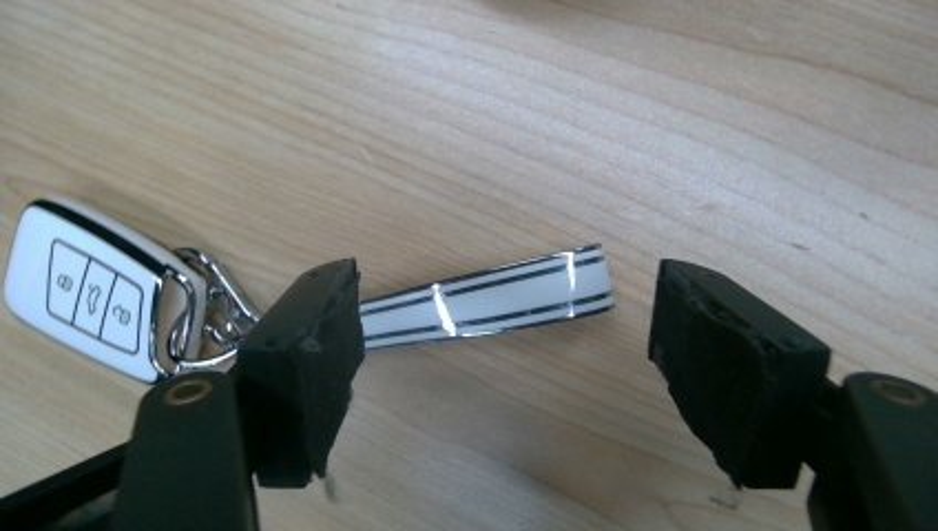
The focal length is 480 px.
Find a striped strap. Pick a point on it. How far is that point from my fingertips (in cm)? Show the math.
Where the fingertips would meet: pixel (506, 293), depth ≈ 11.2 cm
Striped strap: pixel (487, 293), depth ≈ 12.8 cm
Forward = object depth − fingertip depth = 12.8 − 11.2 = 1.6 cm
Right of the fingertips ≈ -0.4 cm
Down from the fingertips ≈ 0.1 cm
Total distance = √(forward² + right² + down²) = √(1.6² + (-0.4)² + 0.1²) = 1.7 cm
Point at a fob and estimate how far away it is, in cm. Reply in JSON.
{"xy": [94, 293], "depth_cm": 14.8}
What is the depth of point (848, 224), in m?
0.13
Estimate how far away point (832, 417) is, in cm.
6.6
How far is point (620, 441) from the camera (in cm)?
13.7
